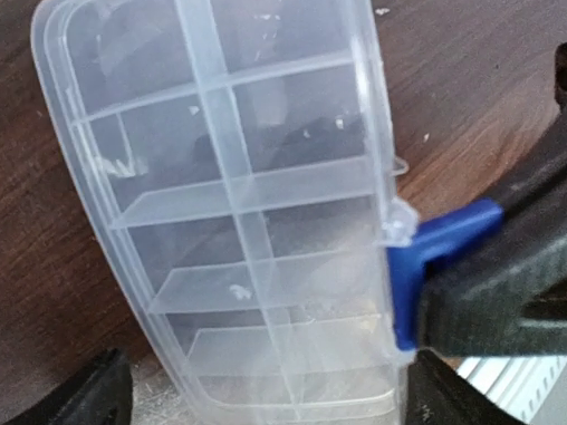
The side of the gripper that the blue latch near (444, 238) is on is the right.
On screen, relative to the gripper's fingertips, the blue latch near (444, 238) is higher.
